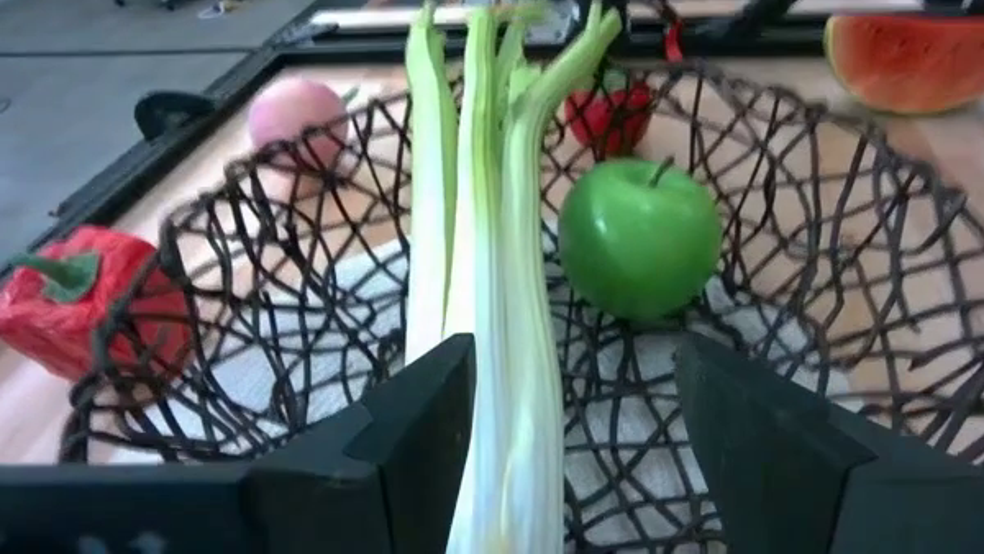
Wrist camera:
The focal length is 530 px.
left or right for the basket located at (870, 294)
right
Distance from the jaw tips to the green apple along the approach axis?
0.136m
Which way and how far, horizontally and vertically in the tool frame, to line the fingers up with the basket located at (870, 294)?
right 0.175m, down 0.058m
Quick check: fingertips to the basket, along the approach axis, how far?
0.168m
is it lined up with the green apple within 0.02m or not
no
